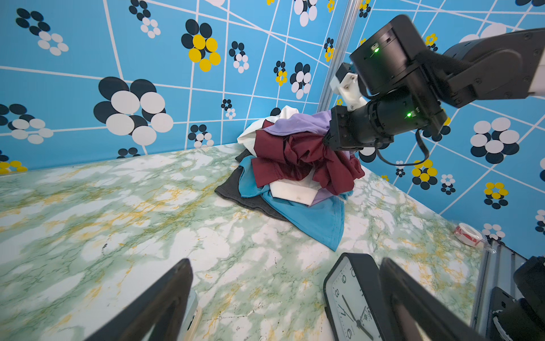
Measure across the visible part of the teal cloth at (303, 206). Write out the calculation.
Actual span ≈ 28.0 cm
Endpoints: (239, 183), (344, 221)
Span in the image = √((344 − 239)² + (221 − 183)²) = 112 px
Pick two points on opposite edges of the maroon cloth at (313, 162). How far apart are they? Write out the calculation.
Actual span ≈ 27.1 cm
Endpoints: (257, 157), (361, 167)
Span in the image = √((361 − 257)² + (167 − 157)²) = 104 px
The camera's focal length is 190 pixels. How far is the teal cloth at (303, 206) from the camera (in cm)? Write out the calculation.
Distance from the camera = focal length × actual span ÷ span in the image = 190 × 28.0 ÷ 112 = 47.5 cm
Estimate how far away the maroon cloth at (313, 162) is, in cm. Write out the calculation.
Distance from the camera = focal length × actual span ÷ span in the image = 190 × 27.1 ÷ 104 = 49.5 cm
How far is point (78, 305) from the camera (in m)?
0.249
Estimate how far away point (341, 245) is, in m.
0.424
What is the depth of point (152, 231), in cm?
35.2
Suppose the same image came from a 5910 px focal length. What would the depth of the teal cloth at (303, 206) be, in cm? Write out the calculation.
Distance from the camera = focal length × actual span ÷ span in the image = 5910 × 28.0 ÷ 112 = 1477.5 cm
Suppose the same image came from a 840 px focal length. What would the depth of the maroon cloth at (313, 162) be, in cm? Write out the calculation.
Distance from the camera = focal length × actual span ÷ span in the image = 840 × 27.1 ÷ 104 = 218.9 cm
